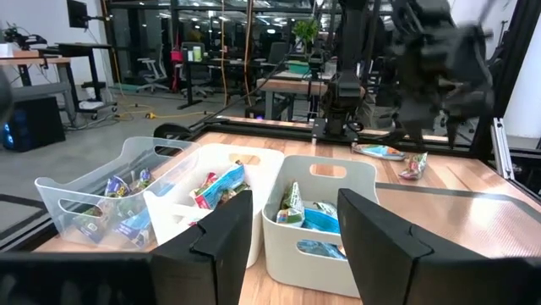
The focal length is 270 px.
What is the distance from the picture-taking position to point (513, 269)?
37mm

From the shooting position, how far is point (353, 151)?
683 millimetres

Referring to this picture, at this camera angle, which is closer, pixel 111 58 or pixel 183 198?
pixel 183 198

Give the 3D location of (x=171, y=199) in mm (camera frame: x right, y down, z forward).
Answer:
(-133, 57, 358)

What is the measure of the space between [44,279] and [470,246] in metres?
0.457

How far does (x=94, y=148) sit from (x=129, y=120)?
0.937 m

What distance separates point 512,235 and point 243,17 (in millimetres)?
3841

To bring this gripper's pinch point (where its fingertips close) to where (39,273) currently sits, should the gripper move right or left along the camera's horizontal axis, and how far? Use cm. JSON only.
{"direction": "left", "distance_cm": 4.0}

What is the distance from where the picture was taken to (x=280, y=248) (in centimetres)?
26.9

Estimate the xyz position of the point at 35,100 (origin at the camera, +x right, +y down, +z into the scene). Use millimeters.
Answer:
(-2208, -514, 2525)

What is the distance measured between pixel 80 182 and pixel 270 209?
0.892ft

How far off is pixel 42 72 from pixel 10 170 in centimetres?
146.9

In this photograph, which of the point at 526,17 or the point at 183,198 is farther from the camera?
the point at 526,17

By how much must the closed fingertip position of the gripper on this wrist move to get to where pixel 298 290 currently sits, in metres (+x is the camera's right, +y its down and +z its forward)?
(0.017, 0.120, 0.173)

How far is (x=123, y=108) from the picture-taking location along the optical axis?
149.15 inches

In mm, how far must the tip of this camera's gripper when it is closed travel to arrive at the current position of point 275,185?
243

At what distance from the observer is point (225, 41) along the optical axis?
12.197 feet

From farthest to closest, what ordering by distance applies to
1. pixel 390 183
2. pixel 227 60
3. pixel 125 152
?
pixel 227 60 → pixel 390 183 → pixel 125 152

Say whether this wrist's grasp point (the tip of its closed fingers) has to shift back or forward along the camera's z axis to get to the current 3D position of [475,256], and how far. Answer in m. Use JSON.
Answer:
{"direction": "back", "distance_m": 0.051}

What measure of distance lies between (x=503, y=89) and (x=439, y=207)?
0.367 m

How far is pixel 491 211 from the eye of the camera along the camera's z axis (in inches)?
17.61

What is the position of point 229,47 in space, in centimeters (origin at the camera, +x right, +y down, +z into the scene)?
(-59.2, -148.8, 374.8)

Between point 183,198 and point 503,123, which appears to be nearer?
point 183,198

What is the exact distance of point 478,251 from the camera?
1.166 ft

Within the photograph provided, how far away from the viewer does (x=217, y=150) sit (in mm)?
459

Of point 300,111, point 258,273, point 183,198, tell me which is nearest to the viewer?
point 258,273

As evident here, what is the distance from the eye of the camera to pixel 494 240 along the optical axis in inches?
14.93
